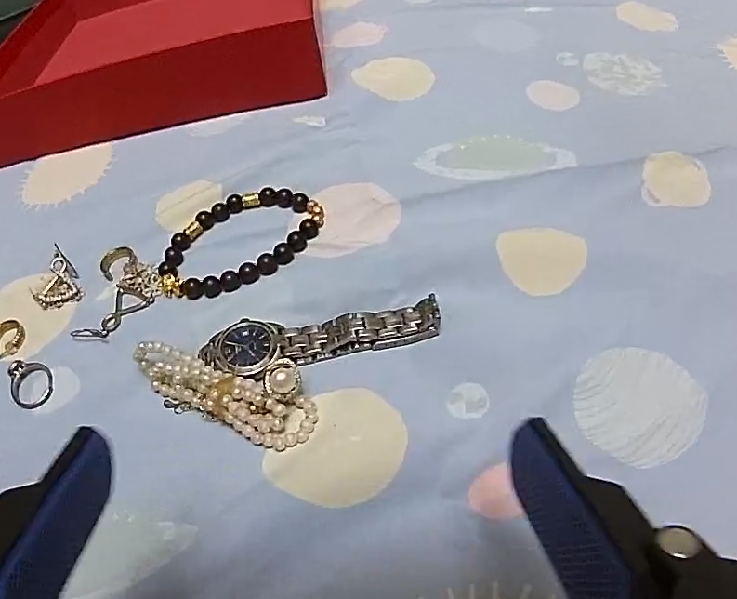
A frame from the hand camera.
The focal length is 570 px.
Input: Find the distance between the jewelry at [244, 346] and the tablecloth at [677, 224]. (in m)
Output: 0.182
Input: Point [436, 464] further away than the tablecloth at [677, 224]?
Output: no
Input: Which lies at a shorter distance from the camera: point [596, 70] or the jewelry at [244, 346]?
Output: jewelry at [244, 346]
Input: Range to point [415, 86]? (in m)
Output: 0.297
Input: Point [652, 237] closer than 0.3 m to the lens?
Output: yes
